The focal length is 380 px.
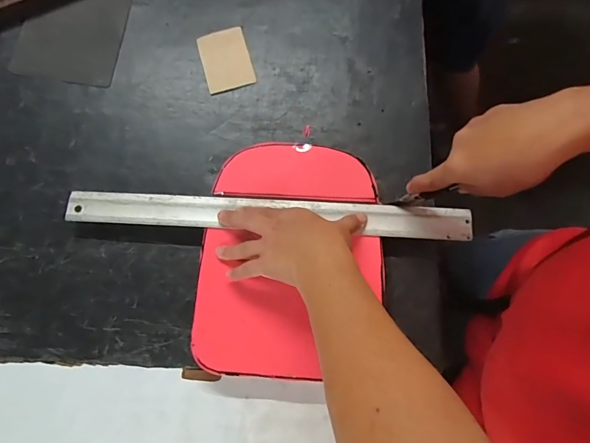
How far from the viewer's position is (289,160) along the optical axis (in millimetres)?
481

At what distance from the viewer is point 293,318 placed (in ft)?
1.440

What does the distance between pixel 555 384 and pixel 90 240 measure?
1.645ft

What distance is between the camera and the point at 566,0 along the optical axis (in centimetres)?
141.8

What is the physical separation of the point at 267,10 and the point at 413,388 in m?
0.544

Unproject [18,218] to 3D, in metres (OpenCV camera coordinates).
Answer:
(-0.365, -0.004, 0.501)

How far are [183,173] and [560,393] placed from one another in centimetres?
44.7

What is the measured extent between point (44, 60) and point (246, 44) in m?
0.293

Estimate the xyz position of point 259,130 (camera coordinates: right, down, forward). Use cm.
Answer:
(-5.0, -12.5, 52.3)

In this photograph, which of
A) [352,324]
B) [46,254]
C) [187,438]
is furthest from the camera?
[46,254]

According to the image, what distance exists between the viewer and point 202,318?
1.463 ft

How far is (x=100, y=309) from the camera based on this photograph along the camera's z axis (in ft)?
1.553

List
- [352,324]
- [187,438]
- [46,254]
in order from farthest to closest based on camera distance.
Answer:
[46,254]
[187,438]
[352,324]

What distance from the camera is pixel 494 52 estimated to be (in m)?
1.361

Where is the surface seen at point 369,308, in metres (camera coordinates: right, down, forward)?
(0.055, 0.064, 0.279)

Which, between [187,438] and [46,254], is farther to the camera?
[46,254]

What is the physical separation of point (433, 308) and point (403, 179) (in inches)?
6.57

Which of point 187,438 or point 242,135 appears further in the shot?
point 242,135

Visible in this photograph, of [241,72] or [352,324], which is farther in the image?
[241,72]

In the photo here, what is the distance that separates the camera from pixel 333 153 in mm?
485

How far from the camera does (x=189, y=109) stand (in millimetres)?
531

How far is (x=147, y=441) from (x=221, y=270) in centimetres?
21.4

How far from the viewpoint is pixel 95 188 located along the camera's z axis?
501mm
